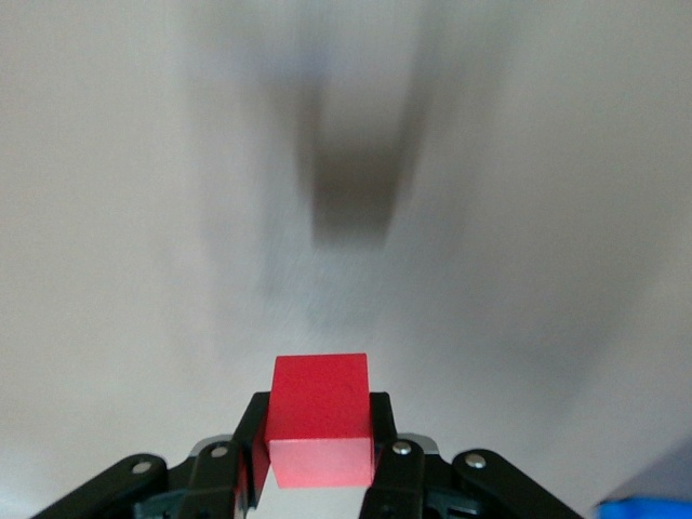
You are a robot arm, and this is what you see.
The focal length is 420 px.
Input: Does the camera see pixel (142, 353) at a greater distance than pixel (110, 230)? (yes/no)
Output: yes
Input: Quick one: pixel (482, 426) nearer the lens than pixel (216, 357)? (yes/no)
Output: no
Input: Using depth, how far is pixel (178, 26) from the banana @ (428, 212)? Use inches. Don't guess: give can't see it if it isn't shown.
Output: can't see it
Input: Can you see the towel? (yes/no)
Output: no
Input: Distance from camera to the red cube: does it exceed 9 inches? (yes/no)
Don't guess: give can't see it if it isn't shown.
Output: no
